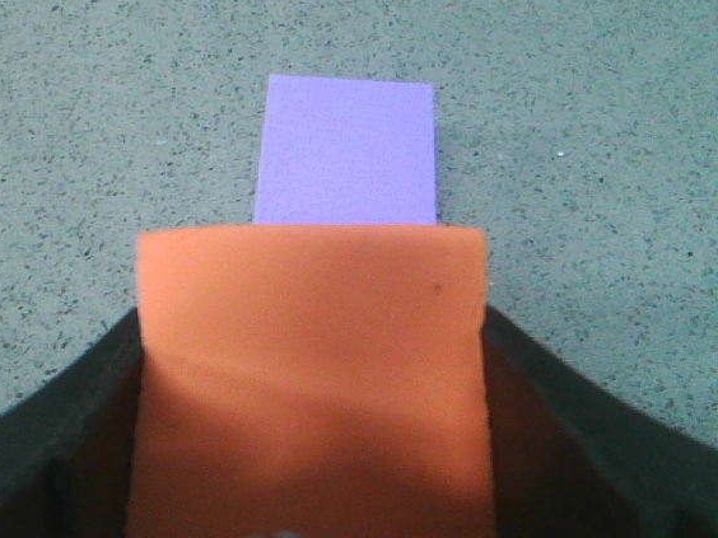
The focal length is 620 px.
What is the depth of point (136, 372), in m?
0.097
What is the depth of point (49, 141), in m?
0.285
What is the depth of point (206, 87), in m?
0.300
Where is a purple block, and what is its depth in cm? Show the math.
Location: (349, 144)
Endpoints: (261, 149), (433, 149)
Apparent size = 433 − 261 = 172 px
Physical size ≈ 6.0 cm
Distance from the camera = focal length × physical size ÷ apparent size = 620 × 6.0 ÷ 172 = 21.6 cm
